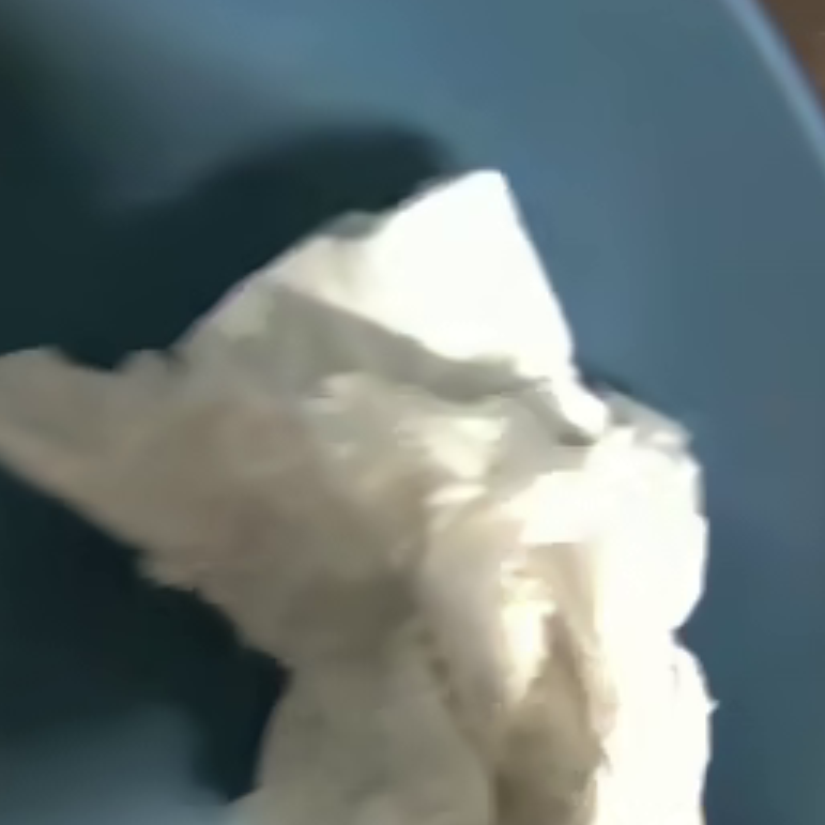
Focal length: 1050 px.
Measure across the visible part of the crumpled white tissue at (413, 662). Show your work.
Physical span ~ 5.8 cm
Edge pixels: (258, 772), (697, 464)
Span in the image = sqrt((697 - 258)**2 + (772 - 464)**2) = 536 px
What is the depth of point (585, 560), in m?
0.10
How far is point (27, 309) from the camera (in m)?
0.11
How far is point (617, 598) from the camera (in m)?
0.10
